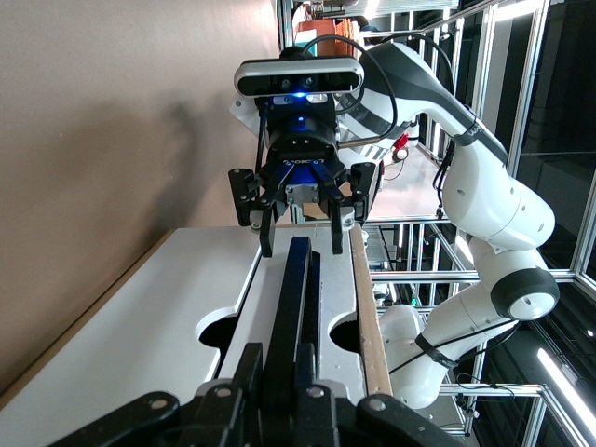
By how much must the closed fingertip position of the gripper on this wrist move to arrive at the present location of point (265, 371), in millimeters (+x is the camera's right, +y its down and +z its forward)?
(-4, -2, -14)

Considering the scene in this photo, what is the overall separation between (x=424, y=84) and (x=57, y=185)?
0.430 m

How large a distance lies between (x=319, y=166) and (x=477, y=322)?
1.863ft

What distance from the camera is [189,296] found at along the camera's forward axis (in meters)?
0.267

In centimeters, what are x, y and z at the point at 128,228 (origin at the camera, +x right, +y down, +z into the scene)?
(-15.3, 0.1, 32.0)

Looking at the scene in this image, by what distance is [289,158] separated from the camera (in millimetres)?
350

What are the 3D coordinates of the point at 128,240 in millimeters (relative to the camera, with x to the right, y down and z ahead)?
(-153, 12, 318)

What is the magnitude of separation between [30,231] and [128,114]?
0.493ft

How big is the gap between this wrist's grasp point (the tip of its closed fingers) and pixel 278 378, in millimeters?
17

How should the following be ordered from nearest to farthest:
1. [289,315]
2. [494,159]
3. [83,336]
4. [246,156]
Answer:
[289,315], [83,336], [494,159], [246,156]

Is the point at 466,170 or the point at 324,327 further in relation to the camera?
the point at 466,170

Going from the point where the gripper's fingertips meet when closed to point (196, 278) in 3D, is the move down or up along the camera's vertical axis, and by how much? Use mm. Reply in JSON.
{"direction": "up", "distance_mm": 21}

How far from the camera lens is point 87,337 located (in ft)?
0.747

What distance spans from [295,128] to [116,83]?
0.159 m

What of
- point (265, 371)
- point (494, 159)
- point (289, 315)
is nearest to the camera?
point (265, 371)

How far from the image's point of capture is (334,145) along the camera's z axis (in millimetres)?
356

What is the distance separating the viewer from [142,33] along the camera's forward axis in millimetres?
349

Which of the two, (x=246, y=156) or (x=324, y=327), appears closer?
(x=324, y=327)

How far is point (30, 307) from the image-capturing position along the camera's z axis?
213mm

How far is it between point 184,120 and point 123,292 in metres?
0.253

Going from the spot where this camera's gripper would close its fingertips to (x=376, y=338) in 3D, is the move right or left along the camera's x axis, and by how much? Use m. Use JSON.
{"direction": "right", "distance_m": 0.056}

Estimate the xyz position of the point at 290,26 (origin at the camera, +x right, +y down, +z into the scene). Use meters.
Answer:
(-0.047, -0.877, 1.565)

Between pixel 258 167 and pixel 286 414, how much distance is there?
1.009 ft

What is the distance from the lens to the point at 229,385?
0.398 feet

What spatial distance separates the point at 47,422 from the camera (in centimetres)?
17.3

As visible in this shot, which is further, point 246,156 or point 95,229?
point 246,156

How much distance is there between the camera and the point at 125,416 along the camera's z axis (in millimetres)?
103
